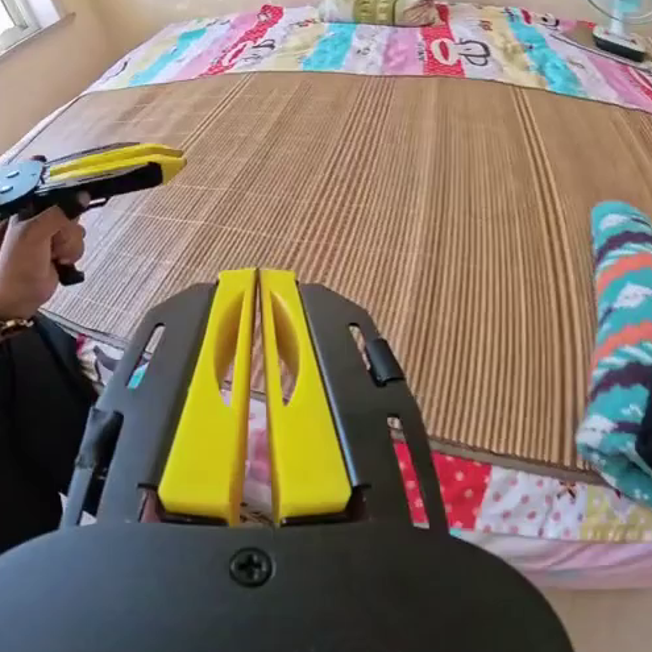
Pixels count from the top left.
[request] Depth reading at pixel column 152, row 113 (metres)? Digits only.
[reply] 0.777
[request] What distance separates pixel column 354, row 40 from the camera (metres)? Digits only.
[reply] 0.921
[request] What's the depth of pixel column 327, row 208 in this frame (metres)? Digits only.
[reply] 0.529
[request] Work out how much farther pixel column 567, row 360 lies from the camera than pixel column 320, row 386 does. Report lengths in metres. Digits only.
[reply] 0.296
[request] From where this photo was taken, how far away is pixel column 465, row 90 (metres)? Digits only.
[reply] 0.700
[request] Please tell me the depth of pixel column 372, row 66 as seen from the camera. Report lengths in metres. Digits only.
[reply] 0.803
